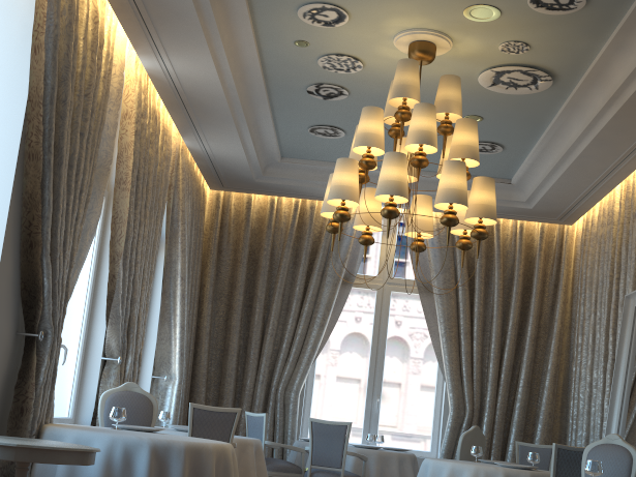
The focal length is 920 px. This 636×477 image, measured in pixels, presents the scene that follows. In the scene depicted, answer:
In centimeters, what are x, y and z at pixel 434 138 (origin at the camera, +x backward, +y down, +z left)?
(-712, -77, -90)

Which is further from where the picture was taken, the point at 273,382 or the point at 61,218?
the point at 273,382

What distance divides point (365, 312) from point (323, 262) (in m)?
6.95

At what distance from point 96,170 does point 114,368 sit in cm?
209

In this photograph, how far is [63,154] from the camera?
6451mm

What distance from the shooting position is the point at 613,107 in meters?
8.26

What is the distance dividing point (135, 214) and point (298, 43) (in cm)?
226

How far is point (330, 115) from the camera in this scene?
32.5 ft

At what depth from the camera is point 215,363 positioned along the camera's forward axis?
40.6 ft

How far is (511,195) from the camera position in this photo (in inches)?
462

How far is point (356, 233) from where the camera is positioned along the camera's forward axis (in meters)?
12.7

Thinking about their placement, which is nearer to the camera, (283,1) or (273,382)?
(283,1)

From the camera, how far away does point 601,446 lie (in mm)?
7341

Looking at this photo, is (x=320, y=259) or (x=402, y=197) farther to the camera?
(x=320, y=259)

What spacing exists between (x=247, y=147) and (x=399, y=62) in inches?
139

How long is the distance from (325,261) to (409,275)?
281 inches

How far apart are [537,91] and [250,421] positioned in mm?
4932

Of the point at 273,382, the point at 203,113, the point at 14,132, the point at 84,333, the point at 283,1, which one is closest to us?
the point at 14,132

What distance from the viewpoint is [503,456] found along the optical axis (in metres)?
12.0

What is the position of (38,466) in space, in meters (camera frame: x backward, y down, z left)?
(-6.13, 1.54, 1.89)

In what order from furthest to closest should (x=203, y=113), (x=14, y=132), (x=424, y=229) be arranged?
(x=203, y=113) → (x=424, y=229) → (x=14, y=132)

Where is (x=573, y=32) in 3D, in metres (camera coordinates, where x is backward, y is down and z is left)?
(-7.38, -1.63, -2.03)

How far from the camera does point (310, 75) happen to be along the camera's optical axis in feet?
29.1
